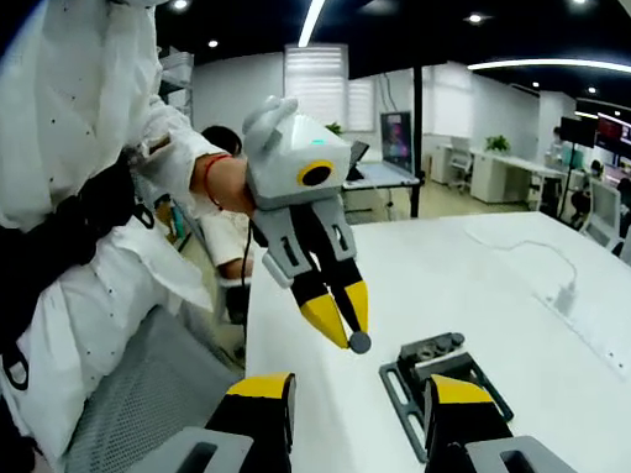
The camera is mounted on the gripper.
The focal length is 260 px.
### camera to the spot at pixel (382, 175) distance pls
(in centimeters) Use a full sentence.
The estimated depth of the spot at pixel (382, 175) from the camera is 92.7 centimetres.

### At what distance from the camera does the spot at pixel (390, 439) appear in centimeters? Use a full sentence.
The spot at pixel (390, 439) has a depth from the camera of 21.9 centimetres.

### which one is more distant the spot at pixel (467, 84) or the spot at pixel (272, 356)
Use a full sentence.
Looking at the spot at pixel (467, 84) and the spot at pixel (272, 356), the one further back is the spot at pixel (467, 84).

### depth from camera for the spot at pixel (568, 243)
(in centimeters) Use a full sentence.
Seen from the camera, the spot at pixel (568, 243) lies at a depth of 58.9 centimetres.

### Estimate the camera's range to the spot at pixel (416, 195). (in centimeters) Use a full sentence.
The image puts the spot at pixel (416, 195) at a depth of 99.8 centimetres.

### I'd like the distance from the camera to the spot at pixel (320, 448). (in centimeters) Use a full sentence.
Seen from the camera, the spot at pixel (320, 448) lies at a depth of 21.8 centimetres.

